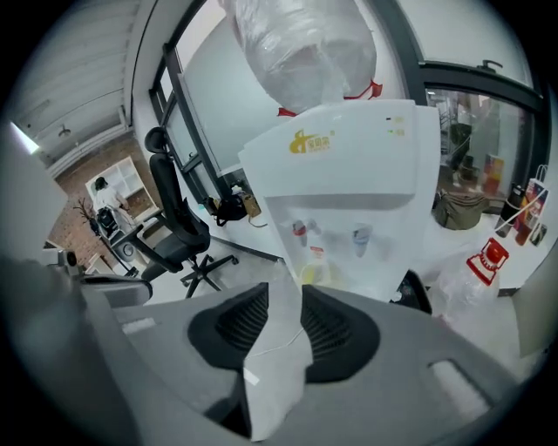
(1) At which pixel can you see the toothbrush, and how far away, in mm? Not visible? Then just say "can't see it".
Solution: can't see it
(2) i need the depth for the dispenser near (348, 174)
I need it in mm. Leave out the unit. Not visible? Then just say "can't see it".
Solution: 149
